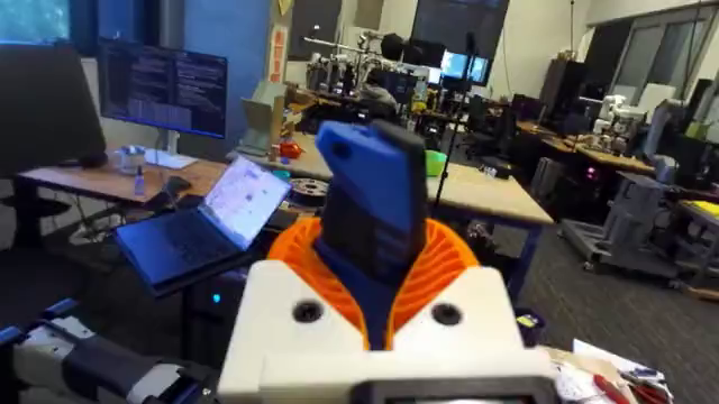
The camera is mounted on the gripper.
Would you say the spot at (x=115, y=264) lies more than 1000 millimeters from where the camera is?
Yes
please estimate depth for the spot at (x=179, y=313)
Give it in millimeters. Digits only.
2105
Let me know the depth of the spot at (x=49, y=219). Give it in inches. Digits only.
96.4
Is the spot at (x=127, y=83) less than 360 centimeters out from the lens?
Yes
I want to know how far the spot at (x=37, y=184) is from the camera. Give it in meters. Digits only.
1.525
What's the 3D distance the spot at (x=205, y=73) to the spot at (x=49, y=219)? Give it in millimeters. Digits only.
1519
